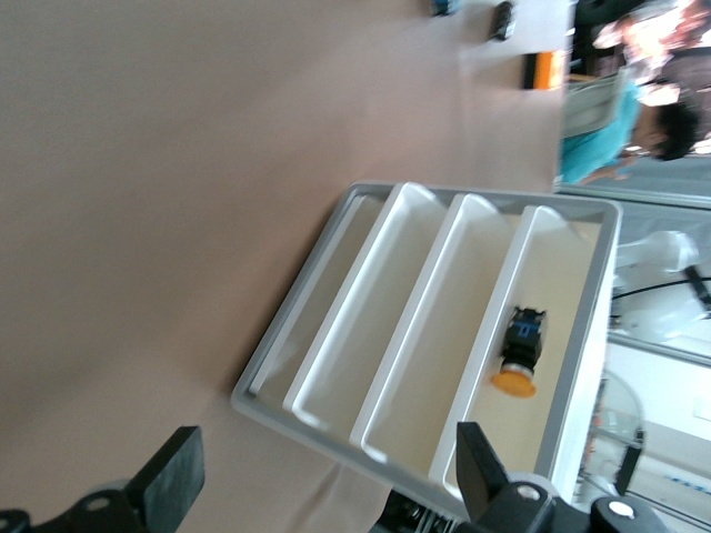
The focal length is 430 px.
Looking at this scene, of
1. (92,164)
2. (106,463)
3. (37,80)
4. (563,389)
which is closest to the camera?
(37,80)

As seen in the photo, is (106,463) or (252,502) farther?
(252,502)

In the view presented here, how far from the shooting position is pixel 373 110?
52.8 cm

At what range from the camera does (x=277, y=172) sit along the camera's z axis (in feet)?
1.378

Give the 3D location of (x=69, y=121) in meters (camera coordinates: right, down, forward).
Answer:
(-0.183, -0.095, 0.269)

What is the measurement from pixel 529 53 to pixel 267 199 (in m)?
0.798

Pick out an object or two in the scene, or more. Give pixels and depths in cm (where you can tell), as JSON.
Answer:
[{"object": "orange-capped button", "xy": [522, 348], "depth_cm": 38.6}, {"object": "drawer fronts", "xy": [444, 312]}]

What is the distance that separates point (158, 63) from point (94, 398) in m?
0.249

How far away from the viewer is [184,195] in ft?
1.131

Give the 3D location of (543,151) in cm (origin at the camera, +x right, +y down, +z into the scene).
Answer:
(54.5, -35.4, 126.2)

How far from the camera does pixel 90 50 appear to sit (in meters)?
0.271

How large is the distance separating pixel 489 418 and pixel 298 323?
0.205m

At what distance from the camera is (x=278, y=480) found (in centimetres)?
52.5

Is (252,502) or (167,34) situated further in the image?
(252,502)

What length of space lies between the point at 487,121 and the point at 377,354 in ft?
2.000

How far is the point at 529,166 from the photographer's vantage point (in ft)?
3.826

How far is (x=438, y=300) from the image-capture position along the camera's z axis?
40.1 cm

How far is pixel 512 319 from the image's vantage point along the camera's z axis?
0.402 meters
